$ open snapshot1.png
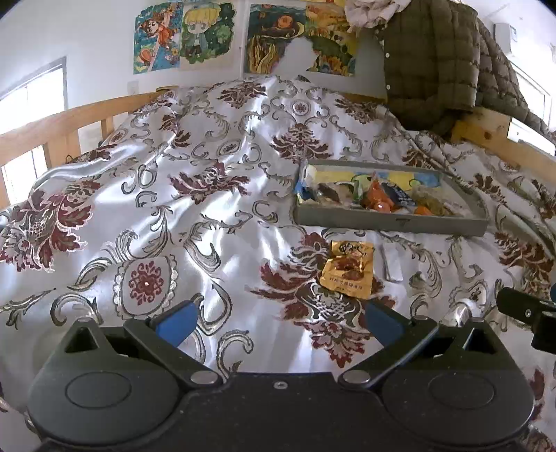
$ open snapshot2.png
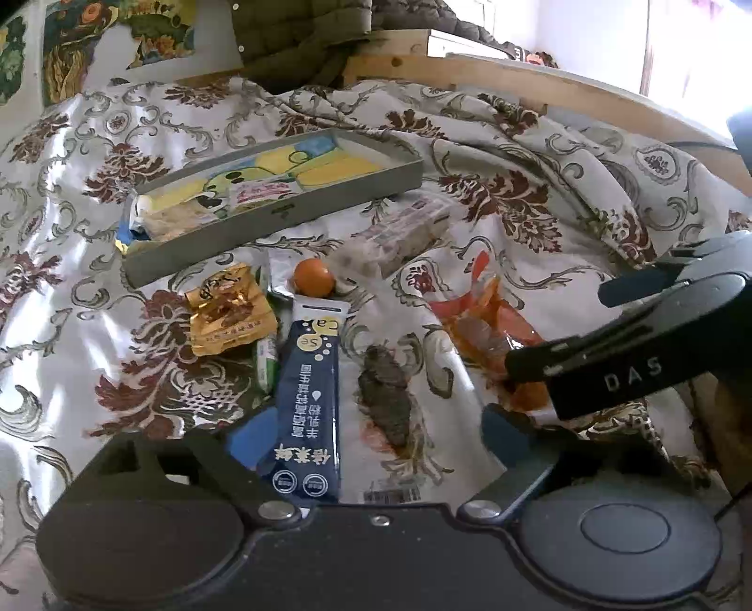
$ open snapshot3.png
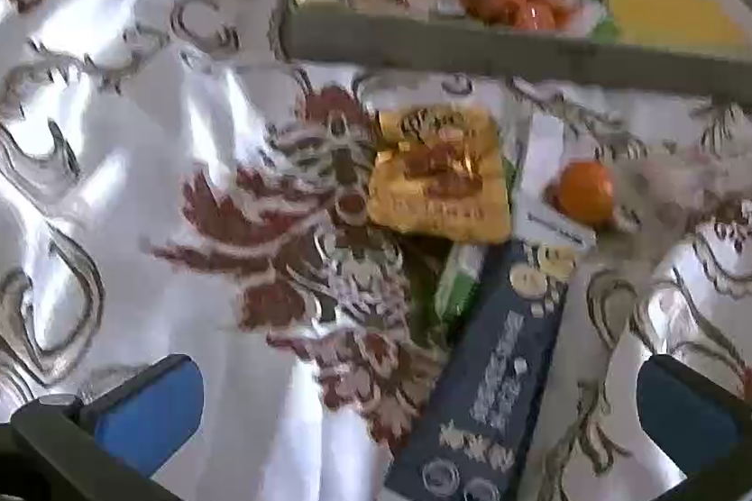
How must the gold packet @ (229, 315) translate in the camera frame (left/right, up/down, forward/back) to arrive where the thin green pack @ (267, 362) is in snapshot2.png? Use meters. right: 0.038 meters / down: 0.030 meters / back: 0.027 meters
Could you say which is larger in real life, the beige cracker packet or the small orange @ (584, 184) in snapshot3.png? the beige cracker packet
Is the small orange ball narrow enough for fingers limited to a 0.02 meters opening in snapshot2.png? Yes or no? no
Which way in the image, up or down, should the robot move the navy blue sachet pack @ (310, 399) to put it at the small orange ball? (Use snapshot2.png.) up
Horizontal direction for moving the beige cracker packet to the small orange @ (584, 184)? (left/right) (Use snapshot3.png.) right
